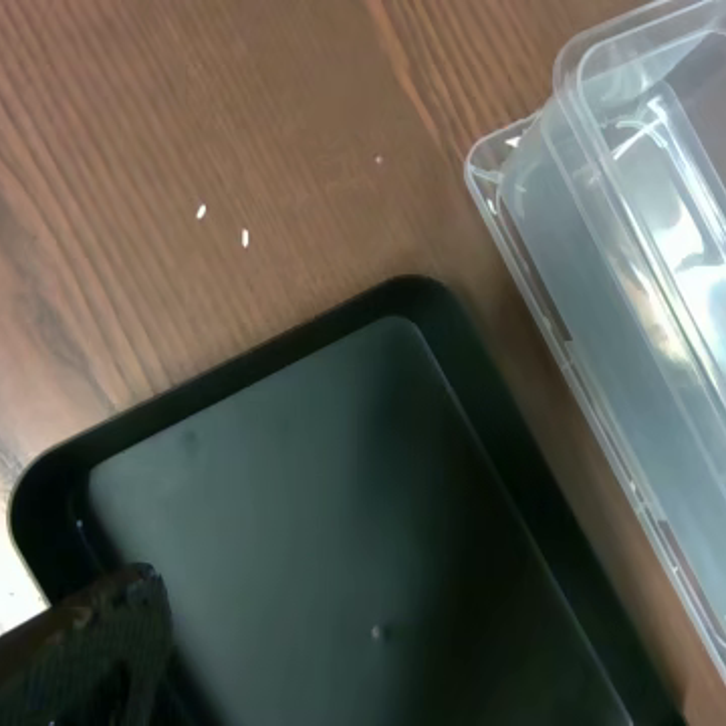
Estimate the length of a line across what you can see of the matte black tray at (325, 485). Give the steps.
Physical size ≈ 18.8 cm
Edge pixels: (166, 688), (554, 487)
Size in pixels = √((554 - 166)² + (688 - 487)²) = 437 px
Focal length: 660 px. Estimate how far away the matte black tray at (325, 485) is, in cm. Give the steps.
Distance from the camera = focal length × physical size / size in pixels = 660 × 18.8 / 437 = 28.4 cm
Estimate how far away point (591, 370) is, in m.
0.331
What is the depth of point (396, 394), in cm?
30.7
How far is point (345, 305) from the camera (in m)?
0.292
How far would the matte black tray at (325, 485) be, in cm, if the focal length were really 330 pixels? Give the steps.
Distance from the camera = focal length × physical size / size in pixels = 330 × 18.8 / 437 = 14.2 cm
